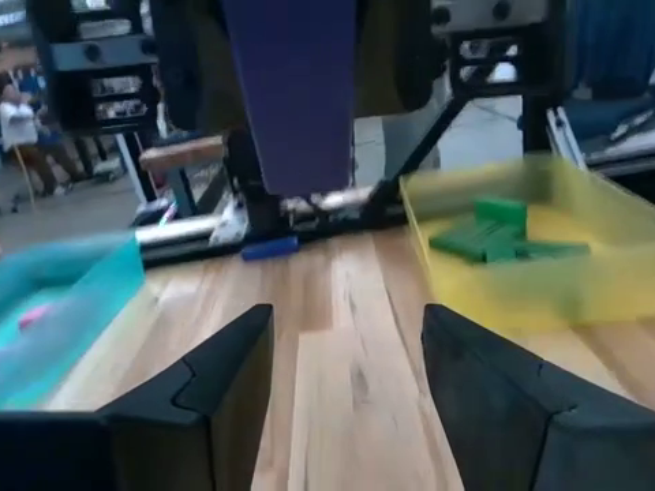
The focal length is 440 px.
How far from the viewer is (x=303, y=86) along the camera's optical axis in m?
0.099

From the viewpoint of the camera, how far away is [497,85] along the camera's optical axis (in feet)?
0.546

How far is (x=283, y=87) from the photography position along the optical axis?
0.099m

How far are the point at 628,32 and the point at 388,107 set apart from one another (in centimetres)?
259.5

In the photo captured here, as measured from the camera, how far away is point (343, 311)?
0.431 meters

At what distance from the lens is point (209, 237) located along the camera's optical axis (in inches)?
25.24

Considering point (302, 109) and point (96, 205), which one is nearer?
point (302, 109)

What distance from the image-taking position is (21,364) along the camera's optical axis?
1.213ft

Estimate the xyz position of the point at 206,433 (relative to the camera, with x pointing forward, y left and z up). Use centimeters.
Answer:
(5.6, 1.6, -2.4)

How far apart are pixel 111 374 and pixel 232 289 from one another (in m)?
0.159

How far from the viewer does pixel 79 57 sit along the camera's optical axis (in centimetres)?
15.0

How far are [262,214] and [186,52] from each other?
46.3cm

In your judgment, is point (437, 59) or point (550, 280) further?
point (550, 280)

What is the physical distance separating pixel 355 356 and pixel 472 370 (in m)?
0.295

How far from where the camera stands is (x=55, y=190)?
496.6cm

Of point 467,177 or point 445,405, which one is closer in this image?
point 445,405

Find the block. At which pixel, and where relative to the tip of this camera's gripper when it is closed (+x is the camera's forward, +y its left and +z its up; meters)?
(298, 94), offset (-0.009, 0.013, 0.054)

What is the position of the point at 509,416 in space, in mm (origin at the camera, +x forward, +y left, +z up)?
(70, -29, -27)
